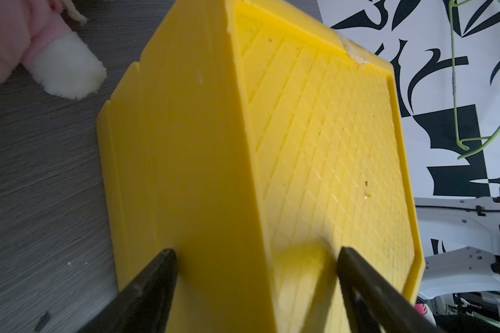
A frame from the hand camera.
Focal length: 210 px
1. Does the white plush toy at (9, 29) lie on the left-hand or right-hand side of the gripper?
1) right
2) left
2
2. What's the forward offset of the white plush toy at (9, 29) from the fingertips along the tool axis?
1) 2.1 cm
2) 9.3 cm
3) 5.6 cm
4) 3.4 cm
2
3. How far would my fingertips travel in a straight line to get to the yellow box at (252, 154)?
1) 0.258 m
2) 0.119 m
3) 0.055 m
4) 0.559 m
3
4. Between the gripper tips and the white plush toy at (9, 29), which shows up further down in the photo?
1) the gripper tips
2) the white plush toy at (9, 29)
1
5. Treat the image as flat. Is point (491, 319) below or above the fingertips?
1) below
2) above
1
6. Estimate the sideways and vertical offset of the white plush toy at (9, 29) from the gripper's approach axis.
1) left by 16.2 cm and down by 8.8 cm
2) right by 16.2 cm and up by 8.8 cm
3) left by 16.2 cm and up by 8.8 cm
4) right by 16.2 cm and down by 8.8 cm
3
